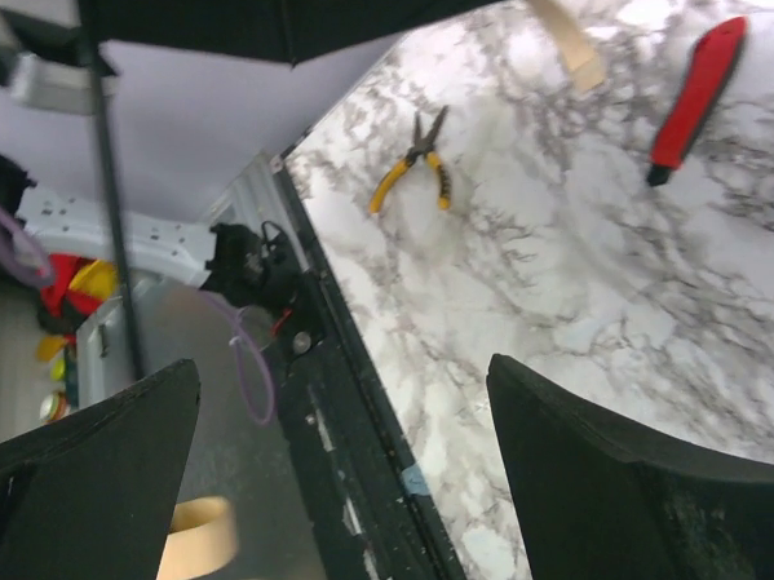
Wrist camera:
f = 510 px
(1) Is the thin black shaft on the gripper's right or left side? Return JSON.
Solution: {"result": "left"}
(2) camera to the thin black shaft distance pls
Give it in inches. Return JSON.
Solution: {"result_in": 7.4}
